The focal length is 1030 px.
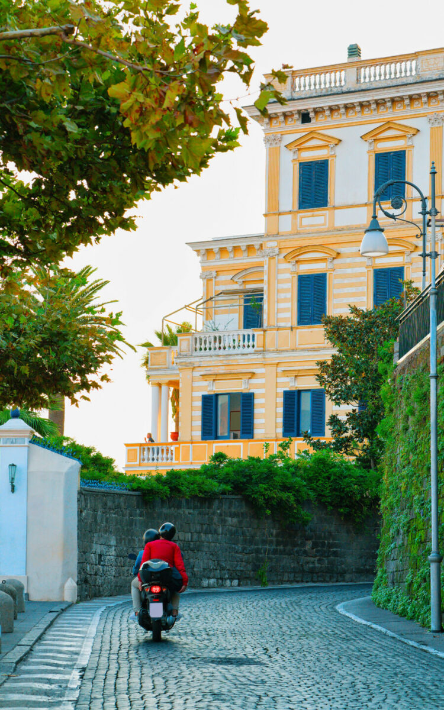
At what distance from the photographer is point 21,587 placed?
17.0 m

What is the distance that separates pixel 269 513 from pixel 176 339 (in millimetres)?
20117

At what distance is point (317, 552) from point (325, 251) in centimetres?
1215

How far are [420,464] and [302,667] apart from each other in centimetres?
752

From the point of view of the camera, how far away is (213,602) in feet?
70.7

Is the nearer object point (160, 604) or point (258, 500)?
point (160, 604)

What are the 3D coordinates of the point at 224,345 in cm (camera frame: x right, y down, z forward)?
(10, -37, 3941)

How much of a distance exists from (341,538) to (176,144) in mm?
25050

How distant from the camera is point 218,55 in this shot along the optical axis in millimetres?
6879

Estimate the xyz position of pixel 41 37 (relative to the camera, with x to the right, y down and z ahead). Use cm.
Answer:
(-139, -243, 790)

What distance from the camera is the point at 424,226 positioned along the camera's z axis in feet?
70.3

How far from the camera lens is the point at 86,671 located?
34.9 feet

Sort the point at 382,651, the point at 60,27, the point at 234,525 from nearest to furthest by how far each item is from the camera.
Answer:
the point at 60,27, the point at 382,651, the point at 234,525

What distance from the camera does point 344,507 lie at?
31.1 metres

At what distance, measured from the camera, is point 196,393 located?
39.8m

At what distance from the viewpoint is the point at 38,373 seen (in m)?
19.7

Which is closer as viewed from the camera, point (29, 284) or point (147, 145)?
point (147, 145)

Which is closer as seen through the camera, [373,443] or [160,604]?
[160,604]

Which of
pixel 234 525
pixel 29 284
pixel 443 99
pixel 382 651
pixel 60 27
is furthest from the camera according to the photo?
pixel 443 99

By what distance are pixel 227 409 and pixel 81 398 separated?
62.8ft

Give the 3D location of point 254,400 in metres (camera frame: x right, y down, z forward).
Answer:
(1.21, 1.72, 38.62)

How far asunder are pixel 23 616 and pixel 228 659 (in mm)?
5981

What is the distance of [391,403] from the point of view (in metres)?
21.9
